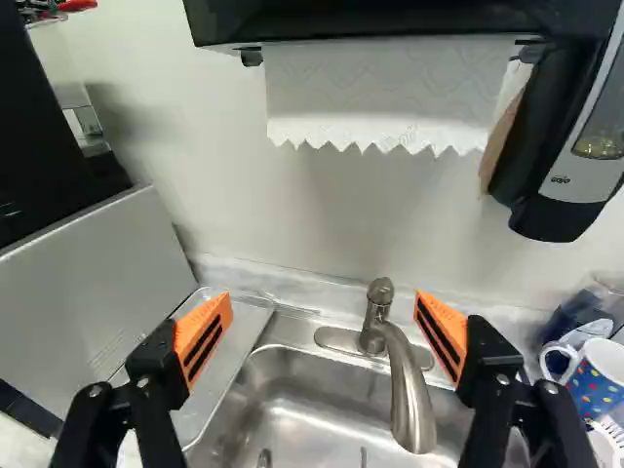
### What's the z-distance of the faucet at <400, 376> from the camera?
roughly 27.4 cm

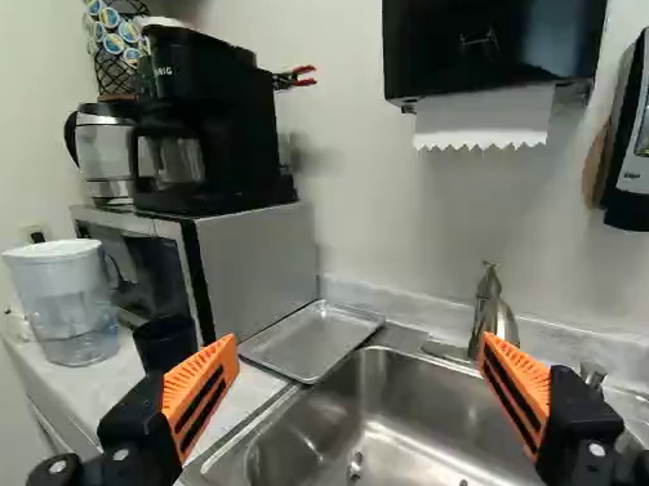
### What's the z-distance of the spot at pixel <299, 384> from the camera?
roughly 59.7 cm

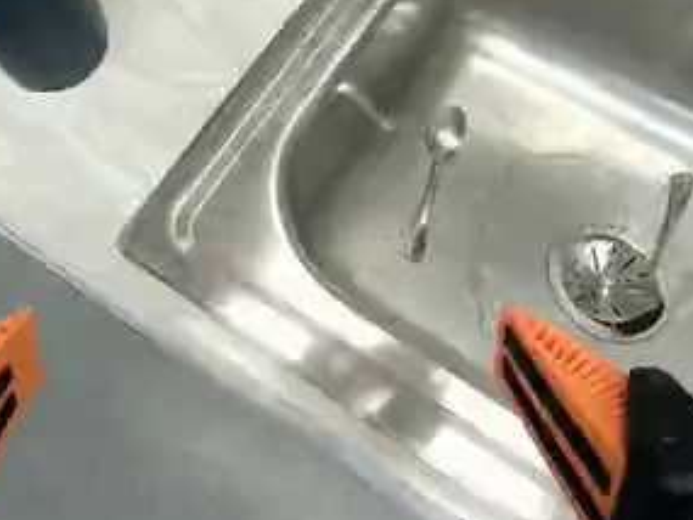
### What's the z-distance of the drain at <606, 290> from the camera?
roughly 56.8 cm

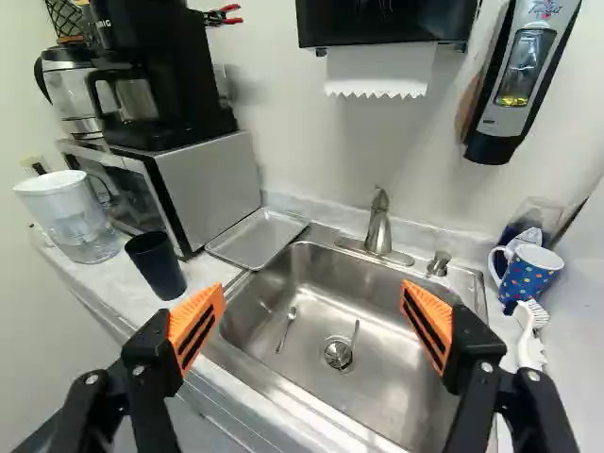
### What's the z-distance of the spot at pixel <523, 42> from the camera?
roughly 36.4 cm

